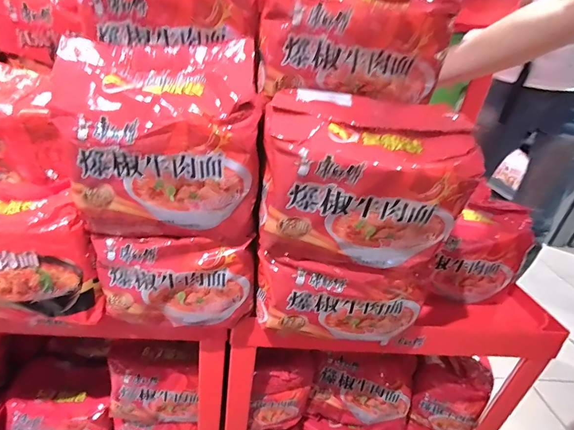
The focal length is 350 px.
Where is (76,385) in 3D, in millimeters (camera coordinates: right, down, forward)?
(-423, 342, 638)

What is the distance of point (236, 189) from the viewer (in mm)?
360

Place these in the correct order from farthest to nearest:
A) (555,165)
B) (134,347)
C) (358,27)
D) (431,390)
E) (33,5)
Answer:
(555,165) > (431,390) > (134,347) > (33,5) > (358,27)

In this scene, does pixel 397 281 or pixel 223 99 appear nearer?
pixel 223 99

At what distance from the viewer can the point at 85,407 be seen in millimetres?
614

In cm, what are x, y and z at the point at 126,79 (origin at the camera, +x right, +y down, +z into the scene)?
(-16.0, -13.3, 33.7)

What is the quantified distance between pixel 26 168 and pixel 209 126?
0.30 meters

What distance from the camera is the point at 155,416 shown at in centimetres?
58.5

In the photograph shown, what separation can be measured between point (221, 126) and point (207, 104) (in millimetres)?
25

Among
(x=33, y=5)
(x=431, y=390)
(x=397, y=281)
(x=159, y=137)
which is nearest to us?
(x=159, y=137)

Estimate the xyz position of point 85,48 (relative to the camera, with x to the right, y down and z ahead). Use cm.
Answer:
(-22.1, -18.1, 36.9)

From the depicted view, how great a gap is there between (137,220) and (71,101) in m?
0.13

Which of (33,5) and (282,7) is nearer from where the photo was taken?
(282,7)

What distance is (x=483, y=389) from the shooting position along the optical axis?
24.20 inches

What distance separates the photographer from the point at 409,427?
66.6cm

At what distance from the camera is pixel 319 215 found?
348mm

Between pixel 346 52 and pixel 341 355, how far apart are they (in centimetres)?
49.4

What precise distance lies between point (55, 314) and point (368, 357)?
50.1 cm

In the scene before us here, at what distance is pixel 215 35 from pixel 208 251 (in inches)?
9.38

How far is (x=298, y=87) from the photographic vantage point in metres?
0.40

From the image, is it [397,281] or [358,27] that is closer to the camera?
[358,27]

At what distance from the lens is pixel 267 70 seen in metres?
0.40

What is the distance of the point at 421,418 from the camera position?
2.165ft
